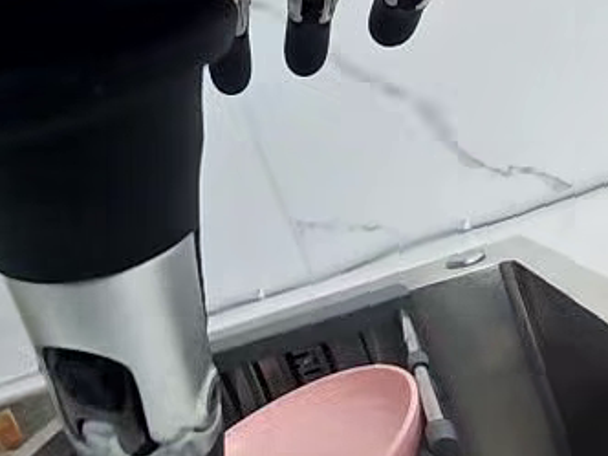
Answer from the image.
What distance is the surface at (519, 112) from the camera at (millimetres)? Answer in a sentence.

The depth of the surface at (519, 112) is 474 mm.

Camera distance of the surface at (50, 260) (millimetres)? Answer in a sentence.

From the viewpoint of this photo, the surface at (50, 260) is 59 mm away.

How far is the surface at (563, 176) beyond the surface at (149, 286) as seen from the camera (millimetres)? Answer in a sentence.

The additional distance from the camera to the surface at (563, 176), beyond the surface at (149, 286), is 418 mm.

Camera-to-surface at (86, 407) range (millimetres)? Answer in a sentence.

From the viewpoint of this photo, the surface at (86, 407) is 67 mm away.

Estimate the distance between the camera and the surface at (163, 319). Use millimetres. Answer in a sentence.

The camera is separated from the surface at (163, 319) by 67 mm.

What's the camera depth reading for the surface at (592, 13) (millimetres)? Answer in a sentence.

The scene depth at the surface at (592, 13) is 456 mm.

How much is the distance from the surface at (149, 286) to the surface at (163, 319) (millimetres)? Answer in a sentence.

The direct distance between the surface at (149, 286) and the surface at (163, 319) works out to 5 mm.

